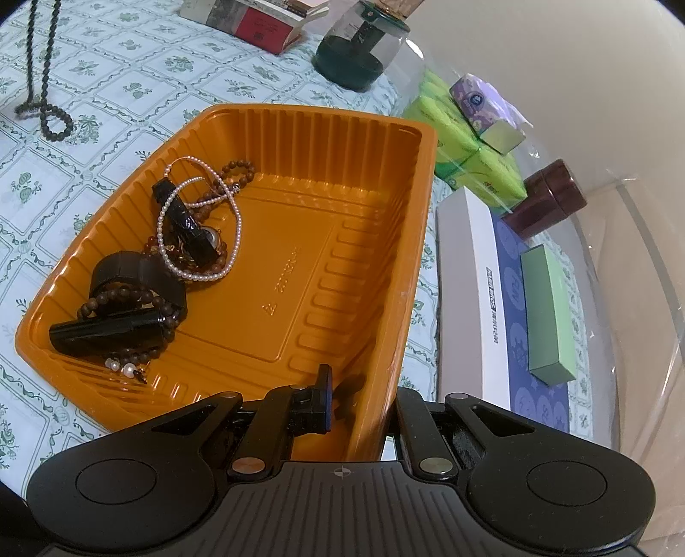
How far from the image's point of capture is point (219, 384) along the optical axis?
0.159m

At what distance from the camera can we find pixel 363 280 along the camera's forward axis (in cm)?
19.6

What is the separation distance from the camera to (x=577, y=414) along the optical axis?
0.517 metres

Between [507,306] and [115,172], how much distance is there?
0.434 metres

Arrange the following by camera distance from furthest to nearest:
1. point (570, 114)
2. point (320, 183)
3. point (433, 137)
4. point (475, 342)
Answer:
point (570, 114), point (475, 342), point (320, 183), point (433, 137)

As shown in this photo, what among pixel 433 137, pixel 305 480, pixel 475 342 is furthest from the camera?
pixel 475 342

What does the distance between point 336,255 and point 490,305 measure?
20.0 centimetres

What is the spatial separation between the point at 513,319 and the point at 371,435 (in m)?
0.324

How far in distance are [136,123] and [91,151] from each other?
0.058 m

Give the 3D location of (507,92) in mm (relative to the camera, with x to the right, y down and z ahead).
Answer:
(683, -840, 988)

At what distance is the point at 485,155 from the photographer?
0.438 m

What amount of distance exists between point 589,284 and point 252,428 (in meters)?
1.271

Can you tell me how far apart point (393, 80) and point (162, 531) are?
758mm

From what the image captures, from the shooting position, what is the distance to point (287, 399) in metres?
0.088

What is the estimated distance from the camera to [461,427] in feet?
0.240

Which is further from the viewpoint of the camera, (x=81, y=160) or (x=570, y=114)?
(x=570, y=114)

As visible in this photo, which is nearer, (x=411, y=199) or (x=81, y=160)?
(x=411, y=199)

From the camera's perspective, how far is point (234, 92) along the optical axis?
1.032 ft

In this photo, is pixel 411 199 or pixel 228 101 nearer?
pixel 411 199

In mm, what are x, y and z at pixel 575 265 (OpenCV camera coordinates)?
(778, -105, 856)

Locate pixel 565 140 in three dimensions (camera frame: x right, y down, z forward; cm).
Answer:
(100.7, -70.4, 104.6)

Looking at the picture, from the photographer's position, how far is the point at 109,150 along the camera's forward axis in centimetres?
21.3

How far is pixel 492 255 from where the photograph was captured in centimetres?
36.4
